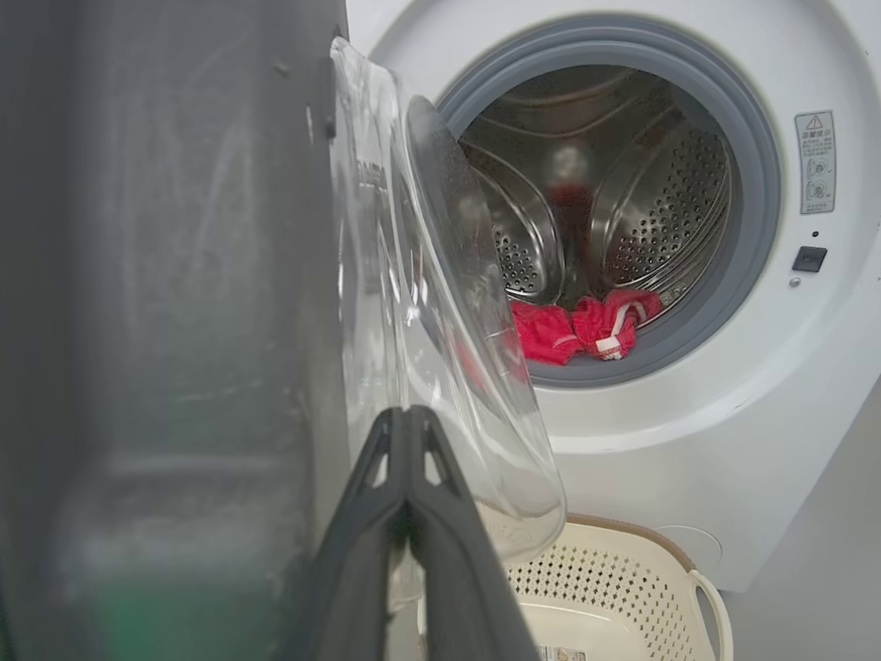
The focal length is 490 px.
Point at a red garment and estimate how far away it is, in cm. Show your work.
Pixel: (548, 342)
Opposite edges: (535, 305), (559, 365)
Size in the image = √((559 - 535)² + (365 - 305)²) = 65 px
Physical size ≈ 7.6 cm
Distance from the camera = focal length × physical size / size in the image = 490 × 7.6 / 65 = 57.3 cm
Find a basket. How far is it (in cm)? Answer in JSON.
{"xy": [607, 598], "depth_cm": 59.5}
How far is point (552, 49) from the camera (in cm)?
37.4
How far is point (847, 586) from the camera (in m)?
0.621
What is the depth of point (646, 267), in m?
0.771
